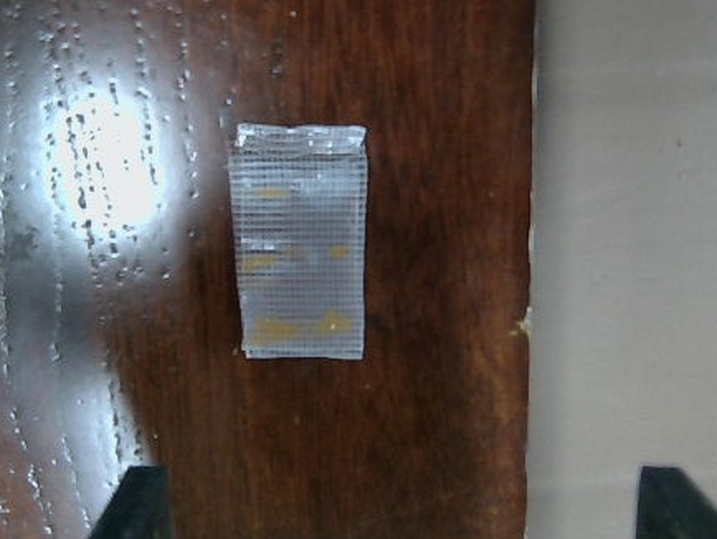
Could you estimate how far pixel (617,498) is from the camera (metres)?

Its depth is about 0.468 metres.

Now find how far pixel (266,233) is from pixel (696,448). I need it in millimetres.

Somewhere around 367 millimetres.

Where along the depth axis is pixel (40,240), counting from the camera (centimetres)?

It's 18.4 centimetres away.

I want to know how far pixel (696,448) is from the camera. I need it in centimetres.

Somewhere near 46.0 centimetres.

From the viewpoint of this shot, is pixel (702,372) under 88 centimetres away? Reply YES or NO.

YES

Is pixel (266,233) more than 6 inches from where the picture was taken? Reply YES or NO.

YES

